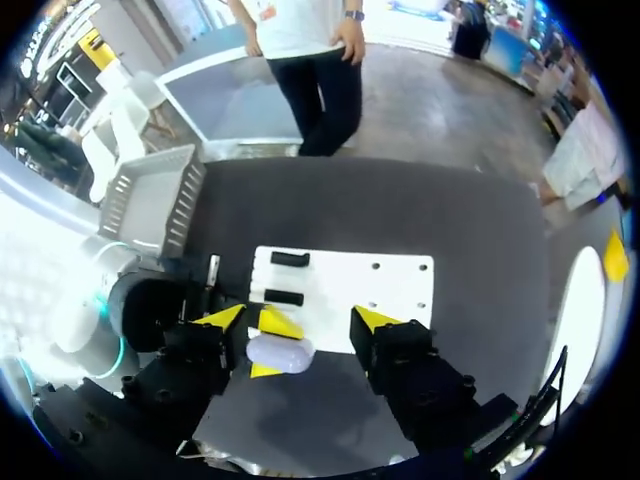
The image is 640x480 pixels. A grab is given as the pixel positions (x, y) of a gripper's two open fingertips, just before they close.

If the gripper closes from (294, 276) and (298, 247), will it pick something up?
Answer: Yes

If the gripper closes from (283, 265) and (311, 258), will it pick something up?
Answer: No

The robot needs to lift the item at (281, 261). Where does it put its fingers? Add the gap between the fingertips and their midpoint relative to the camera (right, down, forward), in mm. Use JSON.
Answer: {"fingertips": [[291, 274], [294, 248]], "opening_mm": 42, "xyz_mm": [-23, 44, 334]}

